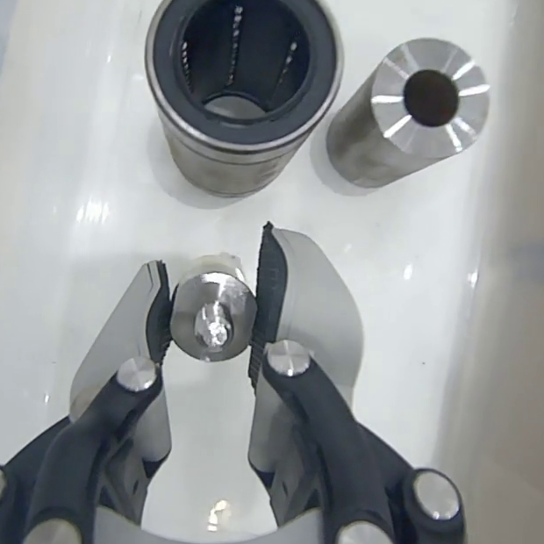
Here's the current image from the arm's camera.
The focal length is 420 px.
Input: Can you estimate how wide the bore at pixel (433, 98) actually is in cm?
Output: 1.7
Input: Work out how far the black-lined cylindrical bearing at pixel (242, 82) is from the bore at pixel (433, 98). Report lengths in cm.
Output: 6.6
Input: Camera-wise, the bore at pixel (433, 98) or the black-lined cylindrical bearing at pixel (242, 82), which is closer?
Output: bore
